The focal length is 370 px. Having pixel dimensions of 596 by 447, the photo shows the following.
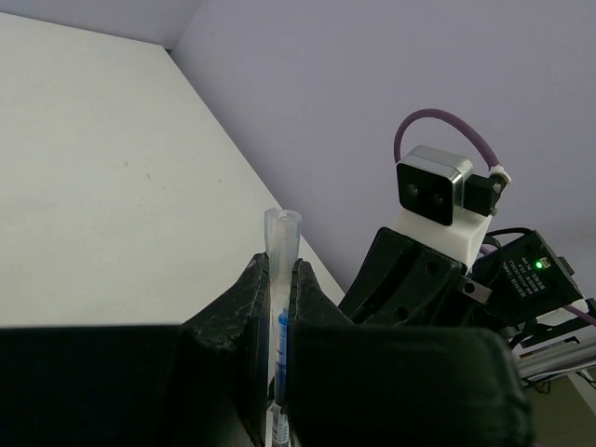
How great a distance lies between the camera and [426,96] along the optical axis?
649mm

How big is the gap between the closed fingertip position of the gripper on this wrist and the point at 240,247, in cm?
49.1

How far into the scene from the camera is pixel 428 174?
21.9 cm

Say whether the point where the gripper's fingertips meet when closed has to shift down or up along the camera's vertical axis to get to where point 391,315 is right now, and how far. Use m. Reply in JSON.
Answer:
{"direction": "down", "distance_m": 0.033}

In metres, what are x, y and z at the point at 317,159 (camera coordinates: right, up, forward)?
(0.040, 0.142, 0.774)

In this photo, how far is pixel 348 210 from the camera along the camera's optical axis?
77.4cm

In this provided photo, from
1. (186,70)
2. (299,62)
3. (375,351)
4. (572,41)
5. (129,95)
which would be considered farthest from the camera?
(186,70)

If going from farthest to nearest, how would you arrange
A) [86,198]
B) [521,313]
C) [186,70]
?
[186,70], [86,198], [521,313]

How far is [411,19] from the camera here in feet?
2.05

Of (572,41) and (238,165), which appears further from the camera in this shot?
(238,165)

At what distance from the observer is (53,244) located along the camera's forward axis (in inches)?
16.27

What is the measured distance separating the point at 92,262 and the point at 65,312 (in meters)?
0.07

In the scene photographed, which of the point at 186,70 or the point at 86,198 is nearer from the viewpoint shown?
the point at 86,198

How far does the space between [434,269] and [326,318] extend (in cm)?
15.1

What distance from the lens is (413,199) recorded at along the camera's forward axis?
238mm

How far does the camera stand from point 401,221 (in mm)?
247

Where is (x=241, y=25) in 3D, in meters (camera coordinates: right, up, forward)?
(-0.119, 0.424, 0.765)

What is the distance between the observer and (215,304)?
0.10m

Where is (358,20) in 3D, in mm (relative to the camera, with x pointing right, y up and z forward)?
(111, 378, 662)

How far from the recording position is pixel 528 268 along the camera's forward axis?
0.826 ft

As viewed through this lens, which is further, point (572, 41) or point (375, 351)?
point (572, 41)

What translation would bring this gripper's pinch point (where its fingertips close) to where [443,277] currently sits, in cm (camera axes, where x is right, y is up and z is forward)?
(9.0, -1.2, 6.1)

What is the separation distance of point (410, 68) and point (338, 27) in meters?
0.16

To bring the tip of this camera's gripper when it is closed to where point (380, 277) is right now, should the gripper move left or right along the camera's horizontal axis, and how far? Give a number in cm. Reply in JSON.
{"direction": "right", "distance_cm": 5.6}

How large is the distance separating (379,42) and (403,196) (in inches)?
20.78

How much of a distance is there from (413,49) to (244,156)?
0.41m

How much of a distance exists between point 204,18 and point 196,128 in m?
0.27
